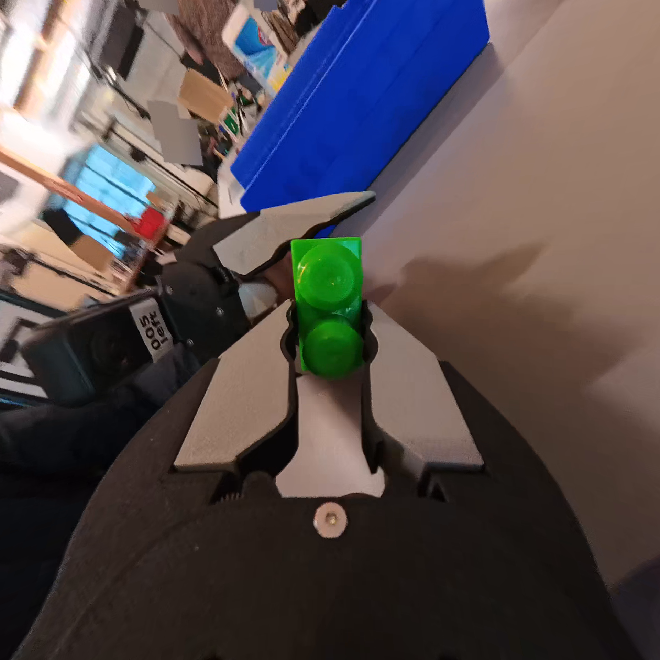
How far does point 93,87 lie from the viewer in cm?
435.5

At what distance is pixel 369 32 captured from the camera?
22.5cm

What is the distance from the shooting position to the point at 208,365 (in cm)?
9.0

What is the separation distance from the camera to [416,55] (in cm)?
24.8

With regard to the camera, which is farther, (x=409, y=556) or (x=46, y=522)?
(x=46, y=522)

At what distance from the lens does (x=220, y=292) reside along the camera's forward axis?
0.601ft

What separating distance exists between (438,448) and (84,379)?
0.508 feet

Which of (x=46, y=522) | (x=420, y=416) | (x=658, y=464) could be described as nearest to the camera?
(x=420, y=416)

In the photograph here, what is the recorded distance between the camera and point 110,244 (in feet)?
14.950

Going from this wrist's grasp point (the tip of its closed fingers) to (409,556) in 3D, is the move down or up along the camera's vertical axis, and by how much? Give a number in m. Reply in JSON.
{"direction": "down", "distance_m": 0.052}

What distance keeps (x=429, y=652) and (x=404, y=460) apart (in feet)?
0.105

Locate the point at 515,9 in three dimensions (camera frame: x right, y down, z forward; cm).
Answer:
(17.2, -29.8, 25.7)

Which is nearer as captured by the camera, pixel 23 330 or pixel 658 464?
pixel 658 464

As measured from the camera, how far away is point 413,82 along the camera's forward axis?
0.261 meters

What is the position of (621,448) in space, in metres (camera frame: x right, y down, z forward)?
(0.109, 0.044, 0.104)

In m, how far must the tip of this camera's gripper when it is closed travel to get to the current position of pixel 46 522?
0.379

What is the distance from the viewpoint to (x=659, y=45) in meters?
0.153

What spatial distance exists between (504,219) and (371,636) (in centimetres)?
20.8

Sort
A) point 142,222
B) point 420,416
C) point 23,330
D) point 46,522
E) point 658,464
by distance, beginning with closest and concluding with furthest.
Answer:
1. point 420,416
2. point 658,464
3. point 46,522
4. point 23,330
5. point 142,222

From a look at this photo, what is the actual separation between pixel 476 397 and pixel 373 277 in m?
0.176

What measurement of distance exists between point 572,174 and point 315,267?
0.544 ft

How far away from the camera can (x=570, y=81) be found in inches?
7.23

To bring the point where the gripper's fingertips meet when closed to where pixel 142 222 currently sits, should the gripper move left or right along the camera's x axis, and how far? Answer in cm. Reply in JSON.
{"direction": "left", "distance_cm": 246.2}

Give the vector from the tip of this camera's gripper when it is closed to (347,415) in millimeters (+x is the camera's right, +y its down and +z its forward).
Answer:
(13, 76, 47)

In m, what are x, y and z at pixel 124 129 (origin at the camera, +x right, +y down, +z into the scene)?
(-3.556, -3.485, 4.802)

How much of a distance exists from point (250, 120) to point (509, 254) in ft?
5.139

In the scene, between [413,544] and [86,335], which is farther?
[86,335]
